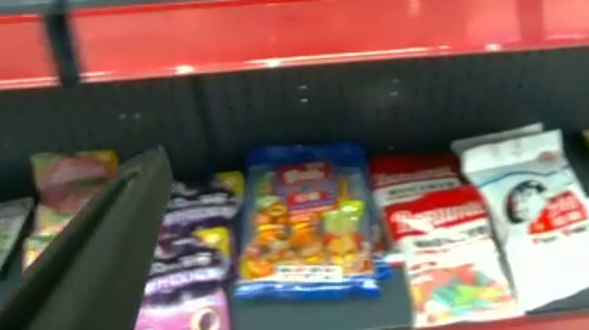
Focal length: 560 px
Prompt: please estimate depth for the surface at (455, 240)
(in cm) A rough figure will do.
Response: The surface at (455, 240) sits about 62 centimetres away.

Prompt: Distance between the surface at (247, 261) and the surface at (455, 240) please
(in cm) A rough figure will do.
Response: Looks like 24 centimetres.

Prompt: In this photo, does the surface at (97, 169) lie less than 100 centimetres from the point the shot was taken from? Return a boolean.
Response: True

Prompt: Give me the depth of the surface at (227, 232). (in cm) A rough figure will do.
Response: That's 68 centimetres.

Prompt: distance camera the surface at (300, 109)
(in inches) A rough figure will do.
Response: The depth is 29 inches.

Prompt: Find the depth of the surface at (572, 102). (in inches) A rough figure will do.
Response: Somewhere near 30 inches.

